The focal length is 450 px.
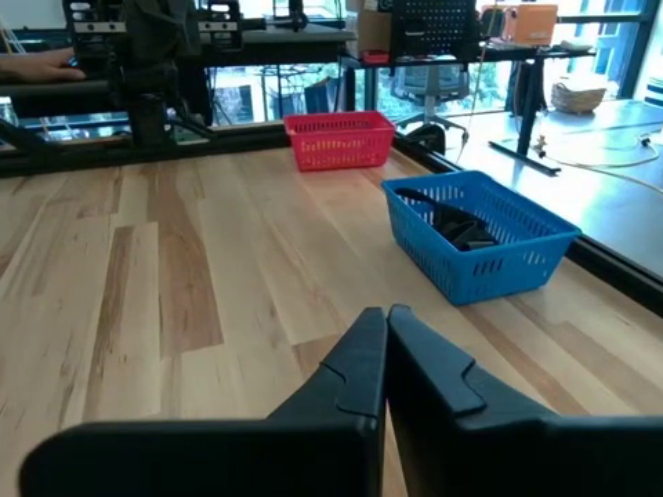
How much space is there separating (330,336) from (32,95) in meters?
0.890

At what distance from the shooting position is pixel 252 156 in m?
0.698

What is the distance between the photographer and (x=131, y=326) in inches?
13.40

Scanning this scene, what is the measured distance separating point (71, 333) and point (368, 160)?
1.410ft

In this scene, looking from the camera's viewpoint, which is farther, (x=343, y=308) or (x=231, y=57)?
(x=231, y=57)

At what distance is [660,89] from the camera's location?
4.430 m

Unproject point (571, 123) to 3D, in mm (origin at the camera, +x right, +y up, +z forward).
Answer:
(2220, 1157, 4047)

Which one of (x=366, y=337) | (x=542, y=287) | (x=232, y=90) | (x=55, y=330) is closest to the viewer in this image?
(x=366, y=337)

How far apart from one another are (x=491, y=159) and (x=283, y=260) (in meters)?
3.161

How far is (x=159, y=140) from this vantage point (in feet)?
2.227

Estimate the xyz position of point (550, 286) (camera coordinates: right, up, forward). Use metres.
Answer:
(0.187, -0.032, 0.375)

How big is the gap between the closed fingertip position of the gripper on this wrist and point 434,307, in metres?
0.256

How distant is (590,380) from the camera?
0.282 meters

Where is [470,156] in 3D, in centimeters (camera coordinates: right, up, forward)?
(103.7, 68.4, 330.1)

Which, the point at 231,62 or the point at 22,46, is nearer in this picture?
the point at 231,62

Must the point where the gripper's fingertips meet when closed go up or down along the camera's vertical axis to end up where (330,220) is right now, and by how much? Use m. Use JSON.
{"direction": "up", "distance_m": 0.050}

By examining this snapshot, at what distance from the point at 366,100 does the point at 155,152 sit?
10.184 ft

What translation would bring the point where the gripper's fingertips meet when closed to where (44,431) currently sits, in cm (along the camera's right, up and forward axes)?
(-17.8, -8.6, 15.0)

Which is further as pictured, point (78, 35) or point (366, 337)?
point (78, 35)

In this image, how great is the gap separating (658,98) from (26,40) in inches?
215.78

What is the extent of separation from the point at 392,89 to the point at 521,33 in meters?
1.074

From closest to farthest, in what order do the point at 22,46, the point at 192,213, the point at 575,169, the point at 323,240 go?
the point at 323,240
the point at 192,213
the point at 22,46
the point at 575,169

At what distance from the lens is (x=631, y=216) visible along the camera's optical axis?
2.390 meters

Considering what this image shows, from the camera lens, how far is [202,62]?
0.941 meters

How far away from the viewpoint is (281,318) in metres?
0.346

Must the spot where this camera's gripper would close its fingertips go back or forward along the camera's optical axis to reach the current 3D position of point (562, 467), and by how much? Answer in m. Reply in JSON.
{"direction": "back", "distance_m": 0.074}

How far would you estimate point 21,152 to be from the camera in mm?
654
